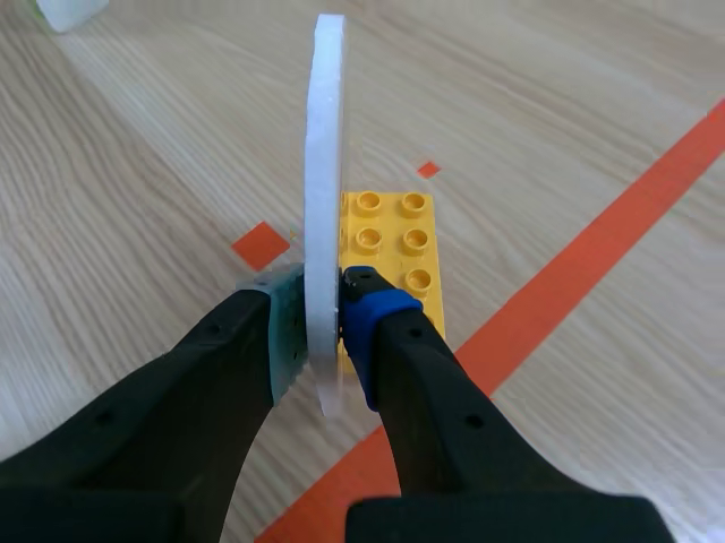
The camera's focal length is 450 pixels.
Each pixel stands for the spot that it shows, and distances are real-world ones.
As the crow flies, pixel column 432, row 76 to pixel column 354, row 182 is ten centimetres.
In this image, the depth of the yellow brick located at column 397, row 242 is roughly fifteen centimetres.
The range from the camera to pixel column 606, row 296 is eighteen centimetres.
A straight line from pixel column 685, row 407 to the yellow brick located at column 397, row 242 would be twelve centimetres long.
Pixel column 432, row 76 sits twenty-six centimetres from the camera.
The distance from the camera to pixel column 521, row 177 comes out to twenty-two centimetres.
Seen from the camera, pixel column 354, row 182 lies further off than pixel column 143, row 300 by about three centimetres.
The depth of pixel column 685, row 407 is fifteen centimetres.
